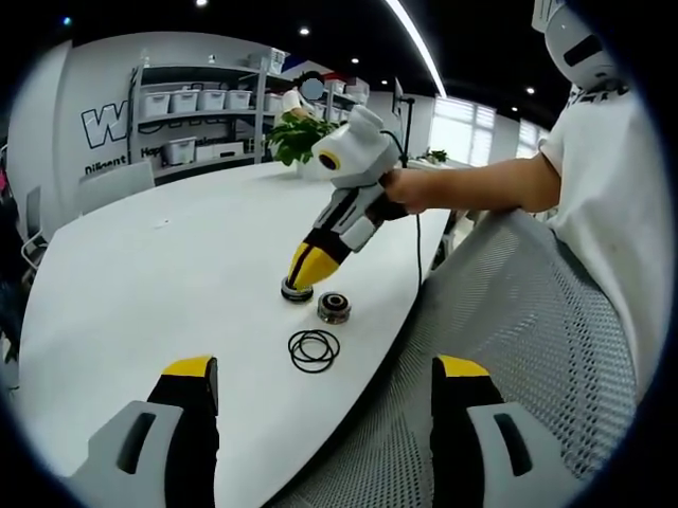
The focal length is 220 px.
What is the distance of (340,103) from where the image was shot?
3.709 metres

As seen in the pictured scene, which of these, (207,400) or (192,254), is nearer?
(207,400)

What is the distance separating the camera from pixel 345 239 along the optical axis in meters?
0.215

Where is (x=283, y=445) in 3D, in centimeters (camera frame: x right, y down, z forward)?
(-4.3, 15.6, 13.5)

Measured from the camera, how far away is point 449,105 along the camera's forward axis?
400.9 cm

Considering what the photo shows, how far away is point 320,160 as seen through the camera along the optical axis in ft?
0.752

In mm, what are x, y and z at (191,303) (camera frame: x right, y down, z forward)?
(-198, 62, 259)

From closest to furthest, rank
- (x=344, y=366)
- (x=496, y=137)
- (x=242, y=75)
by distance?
(x=344, y=366) → (x=242, y=75) → (x=496, y=137)

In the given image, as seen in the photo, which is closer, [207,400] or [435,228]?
[207,400]

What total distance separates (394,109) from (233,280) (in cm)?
212.7

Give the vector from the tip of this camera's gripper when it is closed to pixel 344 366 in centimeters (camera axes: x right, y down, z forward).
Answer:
(0.7, 5.5, 9.9)

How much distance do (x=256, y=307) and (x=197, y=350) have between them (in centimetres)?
9.8

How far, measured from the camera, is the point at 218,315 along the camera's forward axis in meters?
0.250

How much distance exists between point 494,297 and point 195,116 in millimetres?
2620

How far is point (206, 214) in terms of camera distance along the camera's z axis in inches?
20.91

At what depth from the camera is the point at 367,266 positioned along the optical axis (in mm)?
384

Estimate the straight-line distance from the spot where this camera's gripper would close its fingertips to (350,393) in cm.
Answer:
10.2

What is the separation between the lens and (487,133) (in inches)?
150.80

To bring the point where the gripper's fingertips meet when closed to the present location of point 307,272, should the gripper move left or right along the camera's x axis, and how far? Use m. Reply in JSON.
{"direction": "left", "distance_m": 0.030}

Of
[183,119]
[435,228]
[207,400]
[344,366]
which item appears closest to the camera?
[207,400]

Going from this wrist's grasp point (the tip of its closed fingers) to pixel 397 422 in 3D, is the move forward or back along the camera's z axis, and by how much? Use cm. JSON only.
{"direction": "forward", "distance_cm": 3.5}

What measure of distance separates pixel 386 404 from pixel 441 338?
9.2 centimetres

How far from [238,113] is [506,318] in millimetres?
2672

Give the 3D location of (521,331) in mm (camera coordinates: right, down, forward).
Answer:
(132, 52, 111)

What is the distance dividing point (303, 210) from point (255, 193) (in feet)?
0.783

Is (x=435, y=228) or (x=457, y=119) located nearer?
(x=435, y=228)

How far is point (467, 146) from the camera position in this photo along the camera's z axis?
4.240 metres
